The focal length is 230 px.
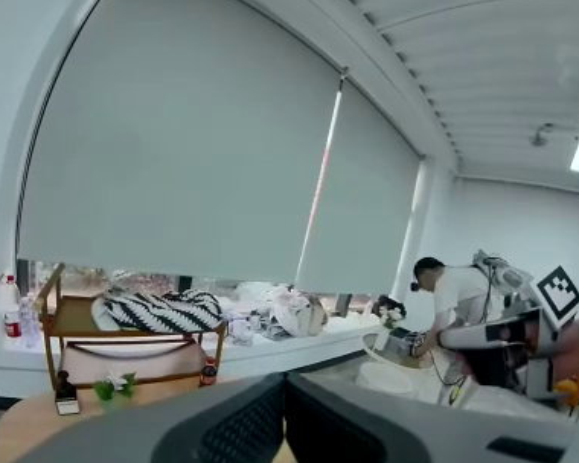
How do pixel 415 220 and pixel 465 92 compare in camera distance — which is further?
pixel 415 220

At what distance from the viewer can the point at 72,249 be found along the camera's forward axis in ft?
2.727

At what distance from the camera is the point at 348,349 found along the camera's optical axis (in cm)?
200.6

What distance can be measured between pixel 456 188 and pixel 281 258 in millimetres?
3272

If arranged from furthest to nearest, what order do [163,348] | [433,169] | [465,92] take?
[433,169], [465,92], [163,348]

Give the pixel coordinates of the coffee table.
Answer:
(26, 430)

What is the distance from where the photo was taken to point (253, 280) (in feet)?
4.866

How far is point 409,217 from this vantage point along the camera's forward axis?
2756 millimetres

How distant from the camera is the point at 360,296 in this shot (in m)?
2.501

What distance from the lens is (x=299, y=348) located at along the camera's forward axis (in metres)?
1.573

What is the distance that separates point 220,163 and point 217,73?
1.707 ft

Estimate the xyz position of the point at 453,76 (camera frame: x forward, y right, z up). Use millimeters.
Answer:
(1693, 1485, 1456)

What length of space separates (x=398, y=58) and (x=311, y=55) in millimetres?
855

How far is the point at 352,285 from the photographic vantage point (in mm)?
2188

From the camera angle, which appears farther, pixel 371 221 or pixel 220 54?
pixel 371 221

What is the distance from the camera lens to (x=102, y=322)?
2.052ft

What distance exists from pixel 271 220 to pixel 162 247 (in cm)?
69.7

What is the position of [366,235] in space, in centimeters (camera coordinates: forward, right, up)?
(219.9, 75.1, -2.8)
